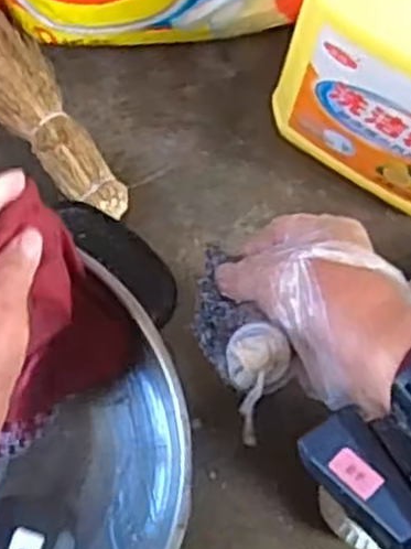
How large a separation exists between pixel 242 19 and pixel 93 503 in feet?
1.253

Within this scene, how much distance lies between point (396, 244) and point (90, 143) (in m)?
0.265

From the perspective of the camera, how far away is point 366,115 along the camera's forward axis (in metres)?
0.580

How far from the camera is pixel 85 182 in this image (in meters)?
0.657

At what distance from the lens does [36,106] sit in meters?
0.667

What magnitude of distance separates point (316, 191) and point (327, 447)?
37.1cm

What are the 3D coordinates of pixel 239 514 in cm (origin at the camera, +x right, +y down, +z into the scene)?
(2.7, 19.1, 63.8)

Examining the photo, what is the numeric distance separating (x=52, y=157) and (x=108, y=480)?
26.3 centimetres

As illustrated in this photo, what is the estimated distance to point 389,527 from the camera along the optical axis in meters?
0.346

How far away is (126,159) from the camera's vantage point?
70.0 centimetres

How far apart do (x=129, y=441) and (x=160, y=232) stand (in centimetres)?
18.9

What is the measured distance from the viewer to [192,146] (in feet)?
2.325

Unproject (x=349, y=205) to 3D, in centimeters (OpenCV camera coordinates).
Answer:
(11.8, -5.4, 70.4)

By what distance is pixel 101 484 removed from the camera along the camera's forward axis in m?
0.561

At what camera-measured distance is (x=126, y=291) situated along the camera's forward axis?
1.650 ft

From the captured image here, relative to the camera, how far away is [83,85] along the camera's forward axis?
2.365ft

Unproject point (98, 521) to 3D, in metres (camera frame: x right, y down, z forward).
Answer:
(-0.075, 0.174, 0.553)
